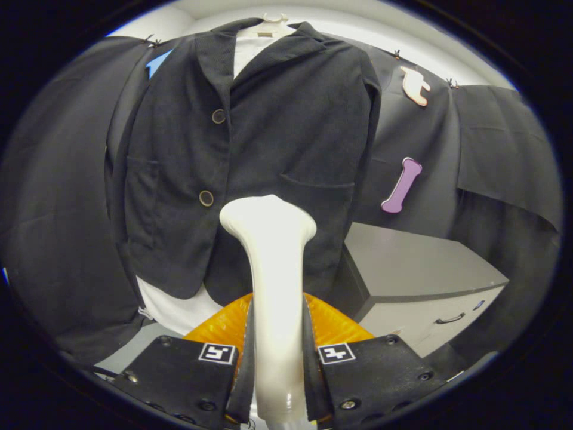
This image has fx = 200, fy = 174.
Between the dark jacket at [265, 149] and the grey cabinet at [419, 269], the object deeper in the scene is the grey cabinet.
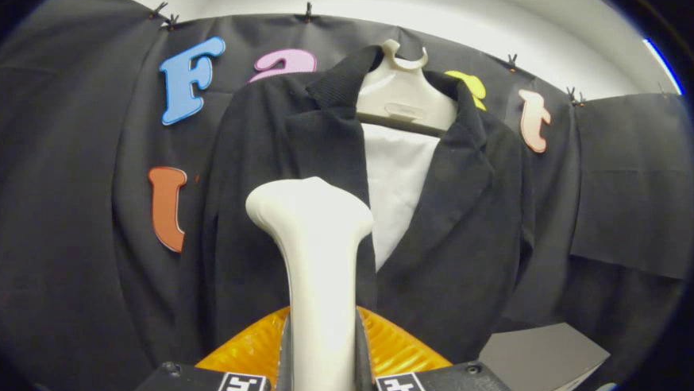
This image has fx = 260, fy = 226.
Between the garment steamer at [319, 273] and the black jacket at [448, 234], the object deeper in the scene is the black jacket.
